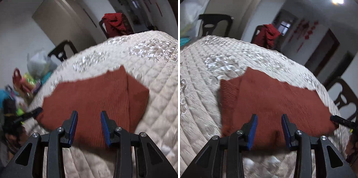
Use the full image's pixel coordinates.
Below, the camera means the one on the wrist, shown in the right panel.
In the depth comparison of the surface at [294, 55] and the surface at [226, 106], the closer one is the surface at [226, 106].
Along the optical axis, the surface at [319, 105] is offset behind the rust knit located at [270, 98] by 8.6 centimetres.
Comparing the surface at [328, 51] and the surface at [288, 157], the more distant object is the surface at [328, 51].
